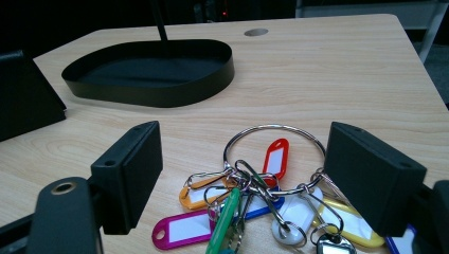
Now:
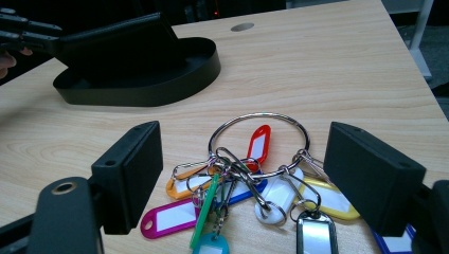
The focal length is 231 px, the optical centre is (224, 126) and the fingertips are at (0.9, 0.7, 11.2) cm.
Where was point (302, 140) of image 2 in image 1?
[320, 157]
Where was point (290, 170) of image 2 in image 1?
[310, 190]
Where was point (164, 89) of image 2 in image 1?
[178, 91]
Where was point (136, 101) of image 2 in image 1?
[146, 100]
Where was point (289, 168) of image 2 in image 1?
[309, 187]
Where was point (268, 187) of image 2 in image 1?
[286, 205]
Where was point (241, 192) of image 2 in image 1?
[258, 207]
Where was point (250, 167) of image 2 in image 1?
[268, 182]
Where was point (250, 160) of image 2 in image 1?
[268, 175]
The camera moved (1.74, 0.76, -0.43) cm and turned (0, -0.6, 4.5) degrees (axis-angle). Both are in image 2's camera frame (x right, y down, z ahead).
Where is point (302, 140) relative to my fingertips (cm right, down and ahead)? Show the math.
Same point in image 1: (320, 157)
Lens distortion: small
Without the rotation = (320, 157) rotated by (0, 0.6, -4.5) degrees = (325, 149)
Parallax in x = 325 - 302 = 23 px
Pixels from centre = 325 - 224 = 101 px
Depth = (focal length × move right - pixels from centre × move ahead) / parallax = (231 × 1.74 - 101 × (-0.43)) / 23 = (401.94 - (-43.43)) / 23 = 445.37 / 23 = 19.4 cm
Right of the camera = (x - centre x) × depth / focal length = (302 - 224) × 19.4 / 231 = 6.6 cm
Down from the camera = (y - centre y) × depth / focal length = (140 - 126) × 19.4 / 231 = 1.2 cm
From the fingertips = (right, down, depth) - fingertips = (6.6, 1.2, 19.4) - (0.9, 0.7, 11.2) = (5.7, 0.5, 8.2) cm
Is that point where the fingertips would close? no
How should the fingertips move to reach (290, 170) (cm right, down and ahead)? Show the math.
Same point in image 1: (310, 190)
Lens distortion: small
Without the rotation = (310, 190) rotated by (0, 0.6, -4.5) degrees = (318, 183)
Parallax in x = 318 - 290 = 28 px
Pixels from centre = 318 - 224 = 94 px
Depth = (focal length × move right - pixels from centre × move ahead) / parallax = (231 × 1.74 - 94 × (-0.43)) / 28 = (401.94 - (-40.42)) / 28 = 442.36 / 28 = 15.8 cm
Right of the camera = (x - centre x) × depth / focal length = (290 - 224) × 15.8 / 231 = 4.5 cm
Down from the camera = (y - centre y) × depth / focal length = (170 - 126) × 15.8 / 231 = 3.0 cm
From the fingertips = (right, down, depth) - fingertips = (4.5, 3.0, 15.8) - (0.9, 0.7, 11.2) = (3.6, 2.3, 4.6) cm
Is that point where the fingertips would close? no
